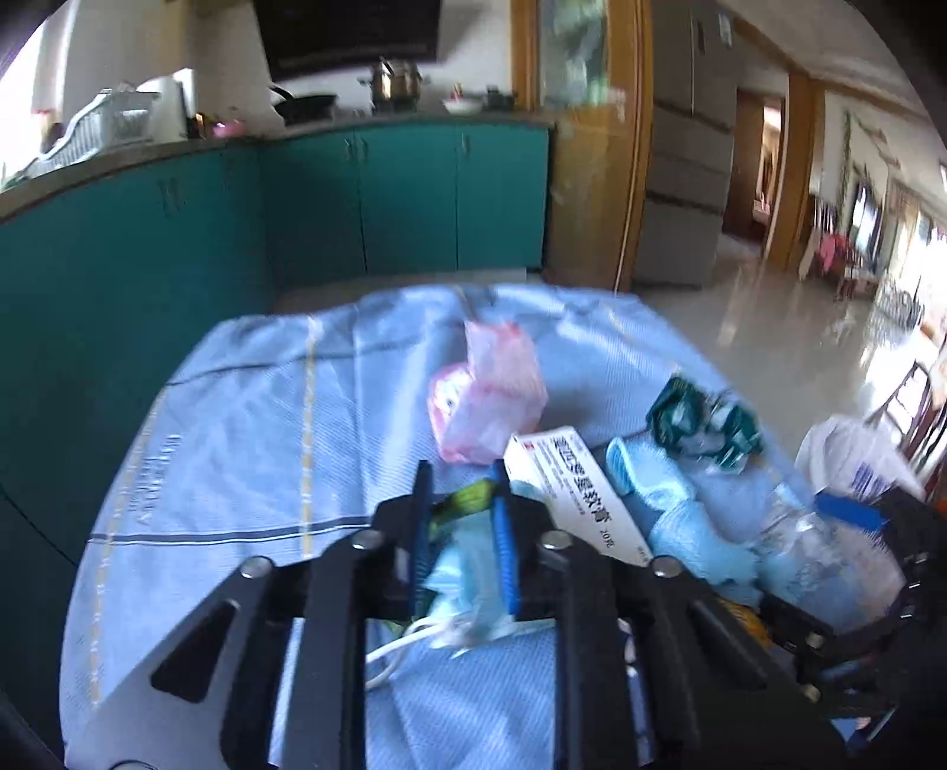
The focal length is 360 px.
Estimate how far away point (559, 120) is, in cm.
126.5
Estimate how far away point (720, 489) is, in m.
0.19
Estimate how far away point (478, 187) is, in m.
1.43
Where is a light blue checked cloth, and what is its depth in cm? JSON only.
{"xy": [287, 426], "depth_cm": 23.8}
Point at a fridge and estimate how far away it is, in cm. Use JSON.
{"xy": [669, 247], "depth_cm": 156.4}
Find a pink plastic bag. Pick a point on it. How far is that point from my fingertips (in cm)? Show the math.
Where the fingertips would meet: at (458, 475), depth ≈ 13.1 cm
Pink plastic bag: at (495, 397), depth ≈ 19.1 cm
Forward = object depth - fingertip depth = 19.1 - 13.1 = 6.0 cm
Right of the fingertips ≈ 1.9 cm
Down from the fingertips ≈ -2.6 cm
Distance = √(forward² + right² + down²) = √(6.0² + 1.9² + (-2.6)²) = 6.8 cm
